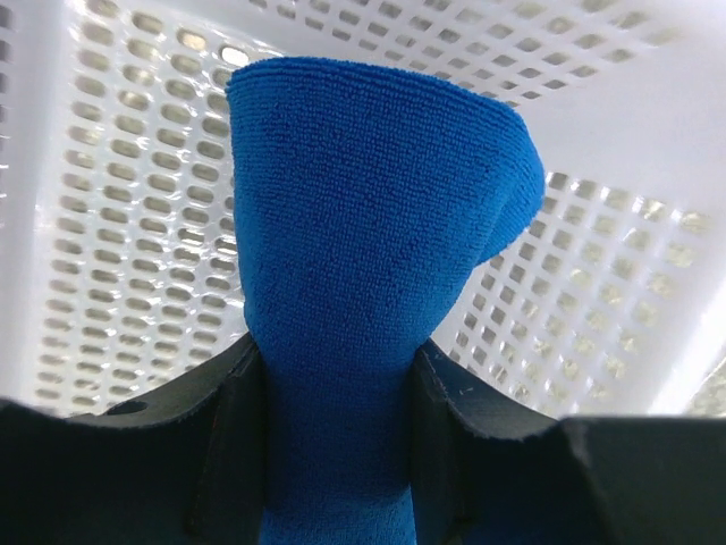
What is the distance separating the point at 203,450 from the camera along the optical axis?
74 mm

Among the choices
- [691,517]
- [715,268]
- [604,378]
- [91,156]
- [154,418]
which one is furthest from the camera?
[91,156]

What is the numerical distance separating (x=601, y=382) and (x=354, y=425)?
0.096 m

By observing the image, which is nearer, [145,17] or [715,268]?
[715,268]

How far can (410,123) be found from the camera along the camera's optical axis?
89mm

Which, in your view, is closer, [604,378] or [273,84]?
[273,84]

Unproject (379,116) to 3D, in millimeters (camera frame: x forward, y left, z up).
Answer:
(88, -4, 32)

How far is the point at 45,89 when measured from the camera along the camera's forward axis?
0.164 m

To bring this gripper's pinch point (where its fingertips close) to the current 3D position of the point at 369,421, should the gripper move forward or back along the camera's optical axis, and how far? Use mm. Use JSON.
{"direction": "back", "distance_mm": 41}

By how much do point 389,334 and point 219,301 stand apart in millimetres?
127

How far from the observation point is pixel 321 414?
0.107m

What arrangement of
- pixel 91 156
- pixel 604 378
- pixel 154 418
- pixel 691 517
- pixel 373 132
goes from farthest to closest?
pixel 91 156, pixel 604 378, pixel 373 132, pixel 154 418, pixel 691 517

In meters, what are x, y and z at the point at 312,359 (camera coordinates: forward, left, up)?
(0.103, 0.011, -0.019)

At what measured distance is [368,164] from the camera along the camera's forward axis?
9.0 cm

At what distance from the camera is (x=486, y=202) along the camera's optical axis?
0.099m

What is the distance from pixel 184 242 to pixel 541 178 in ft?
0.488

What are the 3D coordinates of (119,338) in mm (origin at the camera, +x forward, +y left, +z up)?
(205, 112, -30)

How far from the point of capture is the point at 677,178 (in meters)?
0.136

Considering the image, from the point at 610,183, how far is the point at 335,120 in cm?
11.6

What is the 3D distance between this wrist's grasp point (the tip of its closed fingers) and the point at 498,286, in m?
0.088

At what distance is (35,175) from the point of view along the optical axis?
6.85 inches

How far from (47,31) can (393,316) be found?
6.46 inches

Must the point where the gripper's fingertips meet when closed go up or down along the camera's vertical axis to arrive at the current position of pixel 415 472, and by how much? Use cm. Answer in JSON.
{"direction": "down", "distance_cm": 3.3}

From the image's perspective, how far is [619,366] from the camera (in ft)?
0.485

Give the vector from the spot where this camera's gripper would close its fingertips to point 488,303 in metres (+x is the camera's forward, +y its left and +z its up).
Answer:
(0.059, -0.065, 0.004)

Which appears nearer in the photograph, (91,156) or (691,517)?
(691,517)
